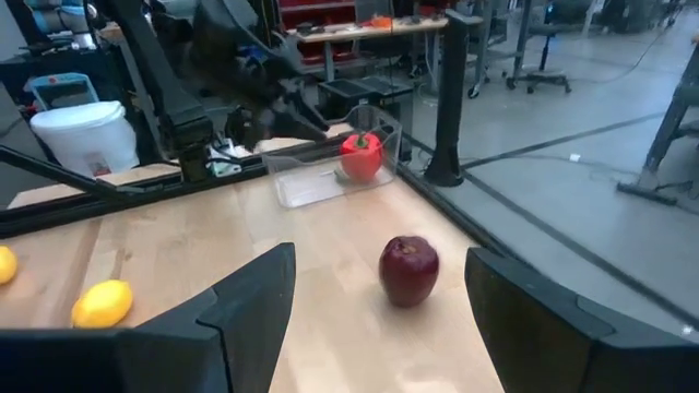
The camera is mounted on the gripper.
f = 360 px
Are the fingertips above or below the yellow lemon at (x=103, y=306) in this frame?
Above.
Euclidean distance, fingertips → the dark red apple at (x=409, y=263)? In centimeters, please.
28.9cm.
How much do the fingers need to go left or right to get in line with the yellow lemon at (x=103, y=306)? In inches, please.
Left 11.8in.
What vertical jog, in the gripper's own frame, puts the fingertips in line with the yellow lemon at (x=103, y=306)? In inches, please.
Down 8.1in.
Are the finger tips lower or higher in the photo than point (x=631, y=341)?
Higher.
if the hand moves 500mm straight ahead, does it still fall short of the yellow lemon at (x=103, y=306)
No.
